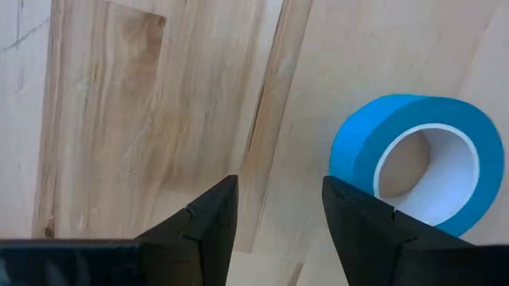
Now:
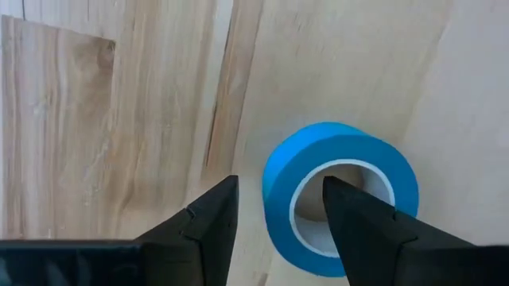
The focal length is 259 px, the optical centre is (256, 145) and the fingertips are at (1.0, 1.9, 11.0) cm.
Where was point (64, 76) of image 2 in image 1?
[111, 51]
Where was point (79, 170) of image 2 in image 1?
[118, 149]
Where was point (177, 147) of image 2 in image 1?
[221, 128]
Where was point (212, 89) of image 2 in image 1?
[261, 68]
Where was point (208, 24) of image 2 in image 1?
[261, 4]
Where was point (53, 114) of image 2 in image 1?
[96, 89]
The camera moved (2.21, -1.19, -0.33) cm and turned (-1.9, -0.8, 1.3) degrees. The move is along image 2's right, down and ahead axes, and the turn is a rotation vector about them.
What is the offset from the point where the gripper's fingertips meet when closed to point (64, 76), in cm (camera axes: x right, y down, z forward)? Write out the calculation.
Match in image 1: (111, 51)
Lens distortion: small
Corrected for the turn = (111, 51) rotated by (1.9, 0.8, -1.3) degrees = (112, 45)
Disparity in x = 112 - 64 = 48 px
Pixels from centre = 112 - 256 = -144 px
Depth = (focal length · move right - pixels from centre · move ahead) / disparity = (259 · 2.21 - (-144) · (-0.33)) / 48 = (572.39 - 47.52) / 48 = 524.87 / 48 = 10.9 cm
Right of the camera = (x - centre x) · depth / focal length = (64 - 256) · 10.9 / 259 = -8.1 cm
Down from the camera = (y - centre y) · depth / focal length = (76 - 145) · 10.9 / 259 = -2.9 cm
From the fingertips = (right, down, depth) - fingertips = (-8.1, -2.9, 10.9) - (1.0, 1.9, 11.0) = (-9.1, -4.8, -0.1) cm
Between the fingers? no
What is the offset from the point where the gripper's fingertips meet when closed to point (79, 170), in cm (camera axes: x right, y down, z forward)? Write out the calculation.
Match in image 1: (118, 149)
Lens distortion: small
Corrected for the turn = (118, 149) rotated by (1.9, 0.8, -1.3) degrees = (123, 143)
Disparity in x = 123 - 79 = 44 px
Pixels from centre = 123 - 256 = -133 px
Depth = (focal length · move right - pixels from centre · move ahead) / disparity = (259 · 2.21 - (-133) · (-0.33)) / 44 = (572.39 - 43.89) / 44 = 528.5 / 44 = 12.0 cm
Right of the camera = (x - centre x) · depth / focal length = (79 - 256) · 12.0 / 259 = -8.2 cm
Down from the camera = (y - centre y) · depth / focal length = (170 - 145) · 12.0 / 259 = 1.2 cm
From the fingertips = (right, down, depth) - fingertips = (-8.2, 1.2, 12.0) - (1.0, 1.9, 11.0) = (-9.2, -0.7, 1.0) cm
Between the fingers? no
